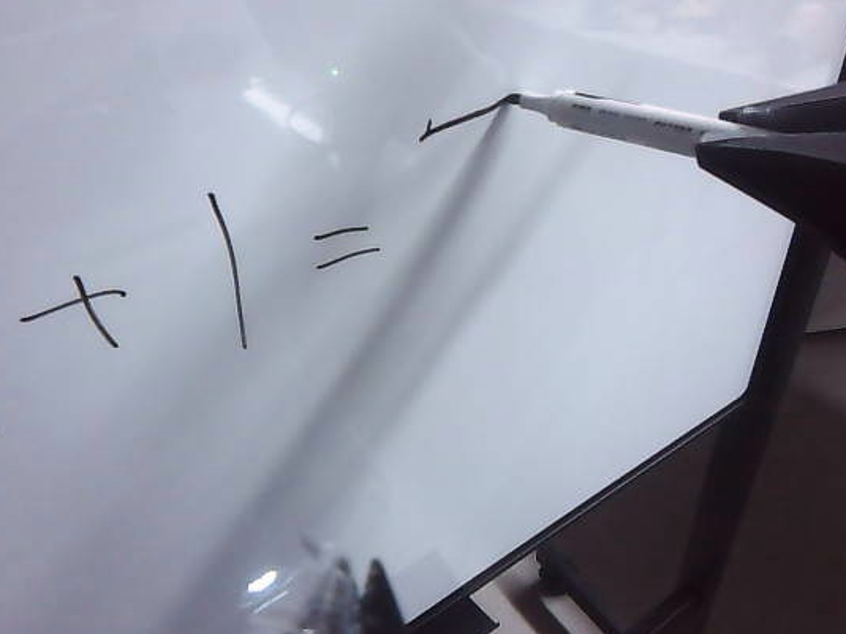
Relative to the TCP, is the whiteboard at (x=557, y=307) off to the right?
yep

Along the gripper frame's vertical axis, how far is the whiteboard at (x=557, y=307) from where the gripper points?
down by 4.9 inches

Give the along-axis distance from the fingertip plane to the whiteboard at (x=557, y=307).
11.7 inches

